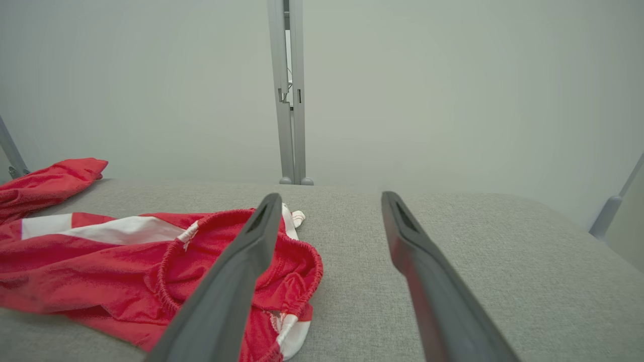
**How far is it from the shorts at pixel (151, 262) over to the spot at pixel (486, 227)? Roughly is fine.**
41 centimetres.

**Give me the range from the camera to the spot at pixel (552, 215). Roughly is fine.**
39 centimetres.

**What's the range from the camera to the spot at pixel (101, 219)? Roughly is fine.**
26 centimetres.

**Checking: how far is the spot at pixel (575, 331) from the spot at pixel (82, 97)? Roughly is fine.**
114 centimetres.

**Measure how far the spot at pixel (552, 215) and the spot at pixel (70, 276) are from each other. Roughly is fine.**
61 centimetres.

